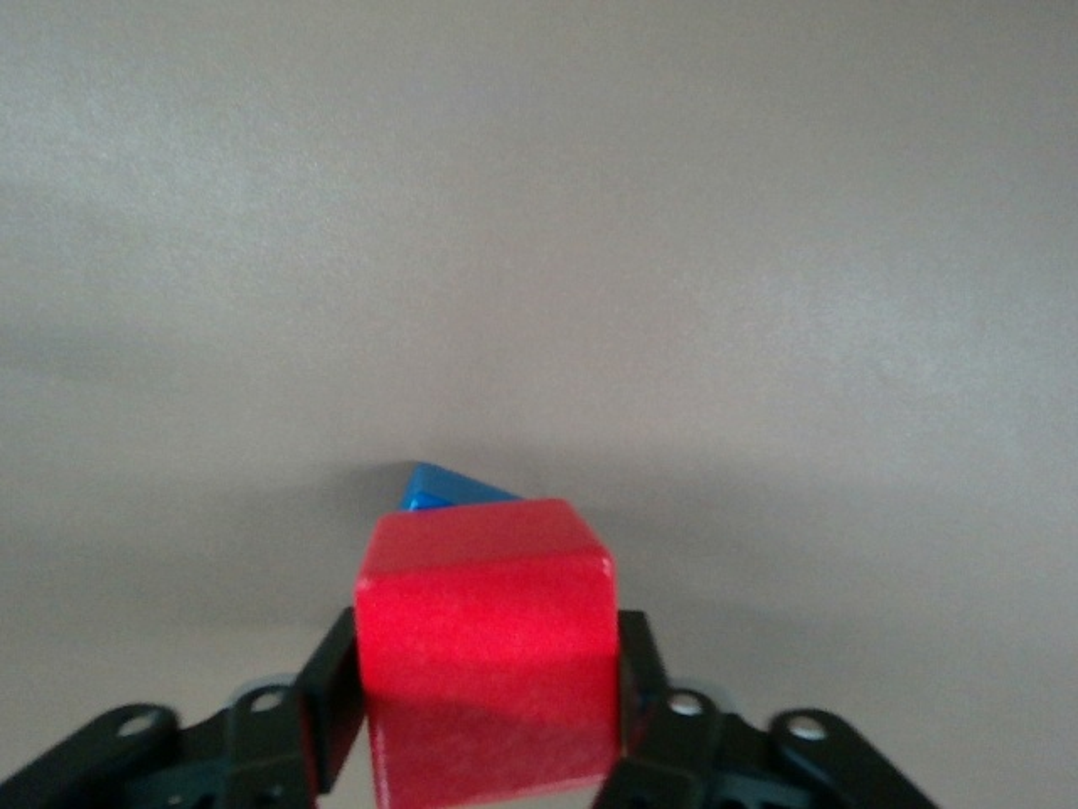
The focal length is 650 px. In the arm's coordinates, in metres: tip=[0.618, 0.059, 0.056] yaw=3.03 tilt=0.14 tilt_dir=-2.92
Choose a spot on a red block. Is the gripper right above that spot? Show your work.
Red block: pixel (489, 607)
Going straight down, the gripper lands at: (500, 644)
Error right in the image ≈ -0.005 m
Error up in the image ≈ 0.024 m
Image right, in the arm's axes = (cos(yaw), sin(yaw)) = (cos(3.03), sin(3.03)) = (-0.994, 0.111)
Image up, in the arm's axes = (-sin(yaw), cos(yaw)) = (-0.111, -0.994)
Move = error right * image right + error up * image up = -0.005 * (-0.994, 0.111) + 0.024 * (-0.111, -0.994) = (0.002, -0.024) m
Goal = tip + move = (0.618, 0.059) + (0.002, -0.024) = (0.620, 0.035) m
Length of the move = sqrt(0.002^2 + (-0.024)^2) = 0.024 m
Lined up (within 0.02 m)? 0.024 >= 0.02, so no
